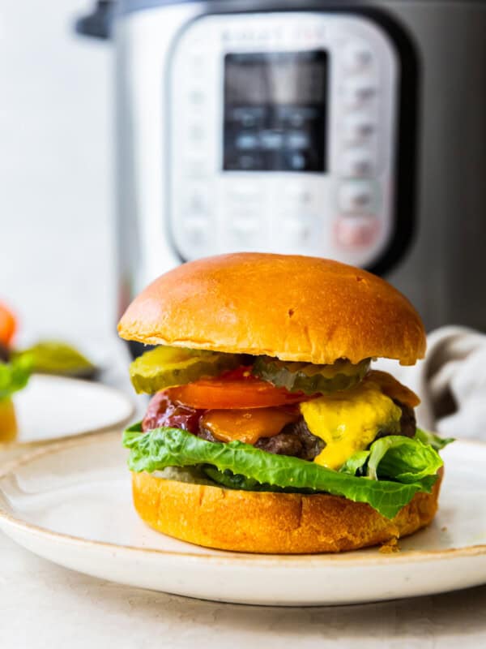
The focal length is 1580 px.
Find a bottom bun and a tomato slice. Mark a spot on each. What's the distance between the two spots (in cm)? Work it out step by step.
Bottom bun: pixel (271, 517), depth ≈ 53.1 cm
Tomato slice: pixel (233, 392), depth ≈ 55.3 cm
Offset across the image ≈ 4.3 cm
Depth offset = 55.3 - 53.1 = 2.2 cm
Distance = √(offset across the image² + depth offset²) = √(4.3² + 2.2²) = 4.8 cm
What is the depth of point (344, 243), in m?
0.84
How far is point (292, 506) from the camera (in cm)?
53.2
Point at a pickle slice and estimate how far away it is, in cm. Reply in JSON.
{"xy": [310, 375], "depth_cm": 54.0}
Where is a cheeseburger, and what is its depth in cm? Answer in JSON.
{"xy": [279, 406], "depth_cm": 55.6}
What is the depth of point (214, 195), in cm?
85.6
